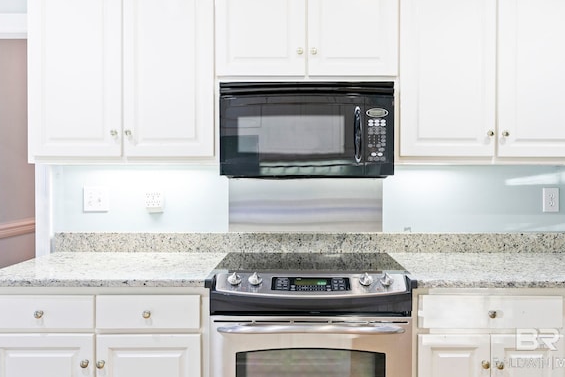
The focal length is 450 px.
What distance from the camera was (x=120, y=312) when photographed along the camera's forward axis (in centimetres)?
168

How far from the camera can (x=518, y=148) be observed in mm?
1895

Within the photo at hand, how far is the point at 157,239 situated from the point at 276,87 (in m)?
0.96

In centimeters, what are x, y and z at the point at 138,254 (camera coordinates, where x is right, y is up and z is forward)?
(-69, -32, 217)

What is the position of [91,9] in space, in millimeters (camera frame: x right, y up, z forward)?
(-828, 777, 1943)

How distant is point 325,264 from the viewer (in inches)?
78.1

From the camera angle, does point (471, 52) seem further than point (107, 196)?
No

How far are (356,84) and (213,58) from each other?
628 millimetres

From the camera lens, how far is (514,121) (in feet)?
6.19

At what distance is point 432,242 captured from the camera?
85.9 inches

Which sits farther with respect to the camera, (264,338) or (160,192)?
(160,192)

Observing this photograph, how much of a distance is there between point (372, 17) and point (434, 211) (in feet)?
3.23

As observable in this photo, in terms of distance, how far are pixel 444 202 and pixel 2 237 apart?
3160mm

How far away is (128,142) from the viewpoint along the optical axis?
1.95 m

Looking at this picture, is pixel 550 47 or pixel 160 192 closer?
pixel 550 47

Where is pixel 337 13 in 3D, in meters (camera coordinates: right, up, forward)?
(0.24, 0.75, 1.90)

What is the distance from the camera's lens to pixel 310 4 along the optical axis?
1.90 metres

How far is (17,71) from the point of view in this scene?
3406 mm

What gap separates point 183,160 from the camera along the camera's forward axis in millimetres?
1961

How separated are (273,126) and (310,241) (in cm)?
63

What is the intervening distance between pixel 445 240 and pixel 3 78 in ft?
10.8
